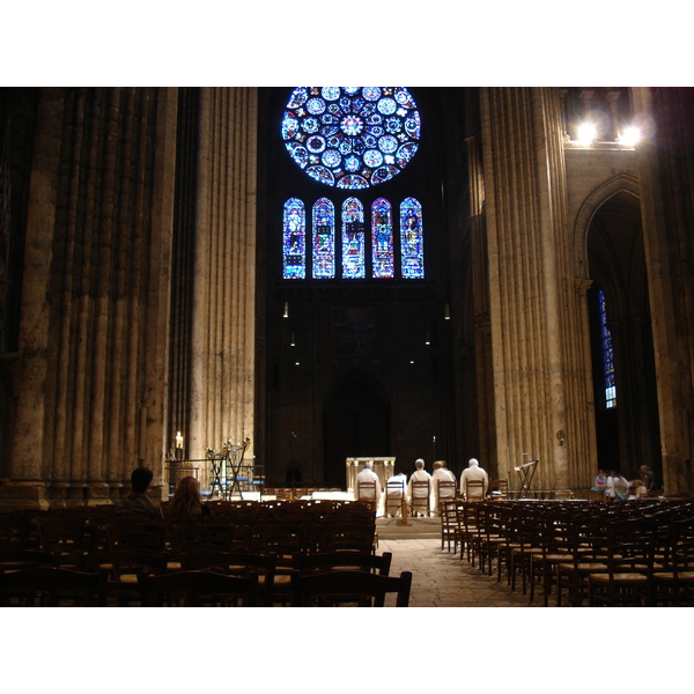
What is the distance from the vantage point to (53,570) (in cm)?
296

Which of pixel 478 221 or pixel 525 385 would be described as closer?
pixel 525 385

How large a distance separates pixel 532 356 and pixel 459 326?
1159 centimetres

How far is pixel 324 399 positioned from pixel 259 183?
10.6 m

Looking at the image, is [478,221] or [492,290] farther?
[478,221]

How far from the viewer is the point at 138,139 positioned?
41.5 ft

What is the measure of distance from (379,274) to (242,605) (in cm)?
3181

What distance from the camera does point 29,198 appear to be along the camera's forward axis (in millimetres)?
10758

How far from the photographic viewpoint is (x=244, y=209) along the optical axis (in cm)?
2311

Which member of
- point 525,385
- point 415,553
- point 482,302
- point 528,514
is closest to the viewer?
point 528,514

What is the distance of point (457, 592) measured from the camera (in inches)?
273

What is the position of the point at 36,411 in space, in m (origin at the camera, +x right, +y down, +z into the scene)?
(-4.32, 0.89, 10.23)

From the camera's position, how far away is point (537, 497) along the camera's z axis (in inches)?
730

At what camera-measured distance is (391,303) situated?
117ft

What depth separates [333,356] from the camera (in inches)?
1399

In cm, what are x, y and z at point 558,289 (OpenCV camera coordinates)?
(576, -156, 2008)

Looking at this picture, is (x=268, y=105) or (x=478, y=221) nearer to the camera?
(x=478, y=221)

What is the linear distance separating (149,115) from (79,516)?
8.58 m

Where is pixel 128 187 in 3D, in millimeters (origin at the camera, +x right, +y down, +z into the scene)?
(-3627, -2646, 12242)

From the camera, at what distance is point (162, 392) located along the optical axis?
12.5 meters

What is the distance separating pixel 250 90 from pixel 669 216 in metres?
15.1

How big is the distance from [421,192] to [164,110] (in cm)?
2448

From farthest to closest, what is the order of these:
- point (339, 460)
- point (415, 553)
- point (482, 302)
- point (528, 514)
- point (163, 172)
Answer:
point (339, 460), point (482, 302), point (163, 172), point (415, 553), point (528, 514)
